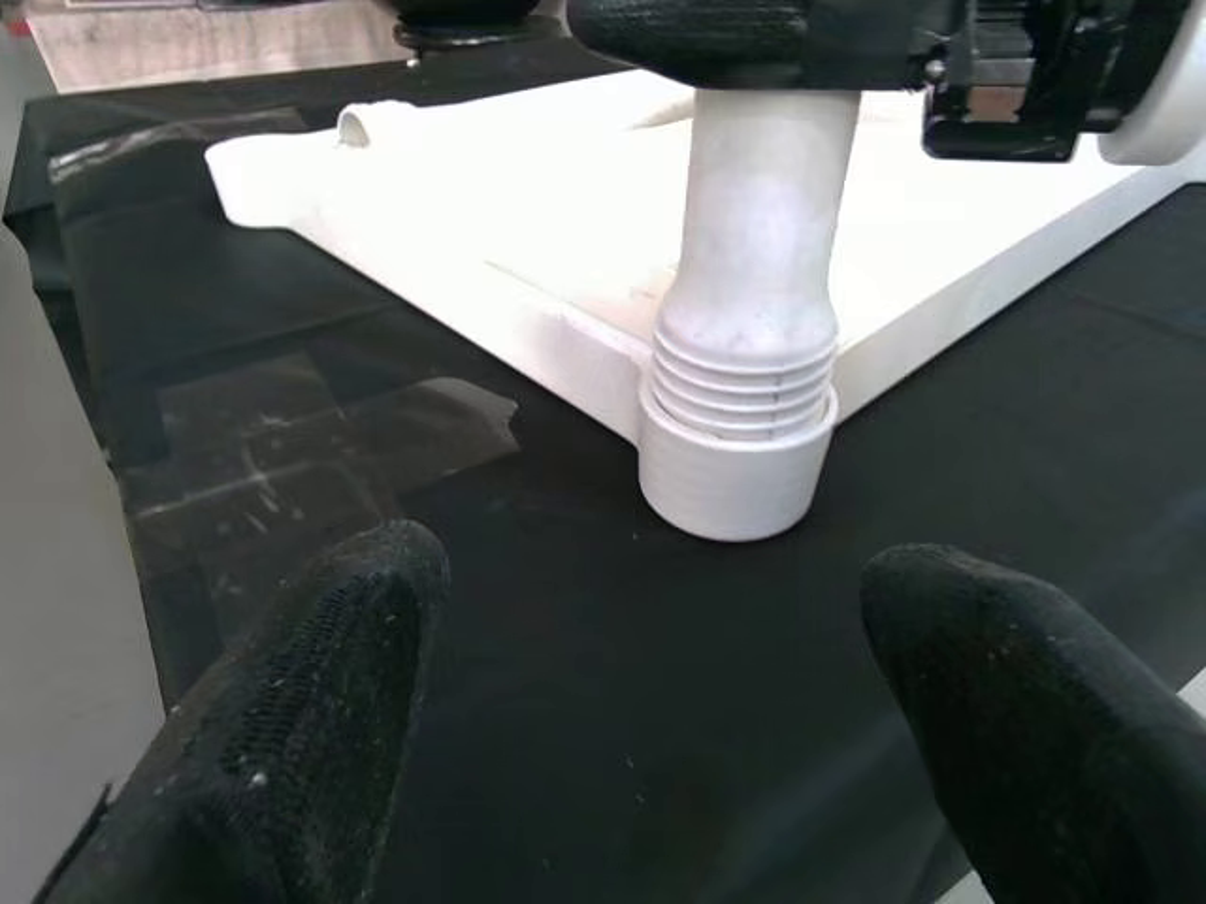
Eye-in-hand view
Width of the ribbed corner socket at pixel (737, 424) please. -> 0.040m
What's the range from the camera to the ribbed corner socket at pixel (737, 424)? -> Looks like 0.171m.
